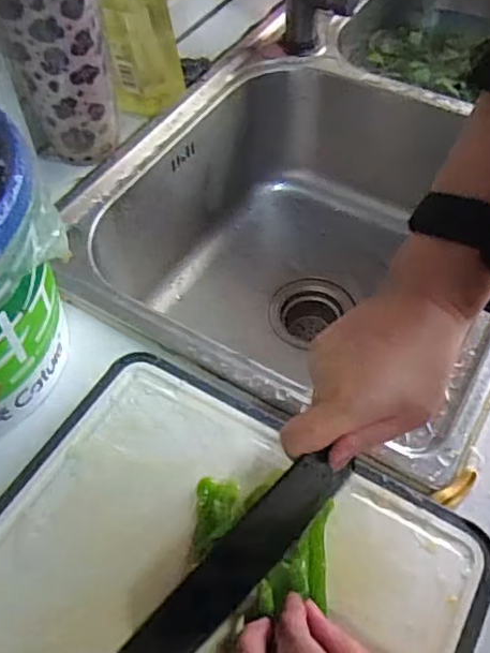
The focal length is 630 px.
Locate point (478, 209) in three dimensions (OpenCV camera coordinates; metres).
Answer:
(0.130, -0.065, 0.342)

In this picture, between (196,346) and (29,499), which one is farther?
(196,346)

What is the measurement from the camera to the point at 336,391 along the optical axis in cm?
34.8

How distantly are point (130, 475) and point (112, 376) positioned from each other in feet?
0.265

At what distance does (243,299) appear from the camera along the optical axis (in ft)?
2.587

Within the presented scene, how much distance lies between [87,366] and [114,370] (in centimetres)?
3.8

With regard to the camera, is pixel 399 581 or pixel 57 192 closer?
pixel 399 581

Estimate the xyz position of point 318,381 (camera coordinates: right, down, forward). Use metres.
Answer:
(0.043, 0.031, 0.362)

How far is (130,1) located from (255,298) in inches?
14.35

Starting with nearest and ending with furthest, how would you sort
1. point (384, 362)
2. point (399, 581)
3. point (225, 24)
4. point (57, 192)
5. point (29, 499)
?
point (384, 362), point (399, 581), point (29, 499), point (57, 192), point (225, 24)

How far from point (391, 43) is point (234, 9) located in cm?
24.1

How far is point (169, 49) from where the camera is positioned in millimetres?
686

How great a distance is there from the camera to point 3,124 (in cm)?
40.0

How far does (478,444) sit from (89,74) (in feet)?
1.508

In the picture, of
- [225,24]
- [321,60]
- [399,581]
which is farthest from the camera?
[225,24]

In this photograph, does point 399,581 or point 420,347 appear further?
point 399,581

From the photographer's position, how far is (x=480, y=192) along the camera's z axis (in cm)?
34.0

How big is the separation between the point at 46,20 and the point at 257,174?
392mm

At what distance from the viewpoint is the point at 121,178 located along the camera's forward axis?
2.118ft

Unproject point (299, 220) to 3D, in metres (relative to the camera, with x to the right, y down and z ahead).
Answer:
(0.076, -0.147, 0.858)

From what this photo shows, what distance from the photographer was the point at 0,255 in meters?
0.359

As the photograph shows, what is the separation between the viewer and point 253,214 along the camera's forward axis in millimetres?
863

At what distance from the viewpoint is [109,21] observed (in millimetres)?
619
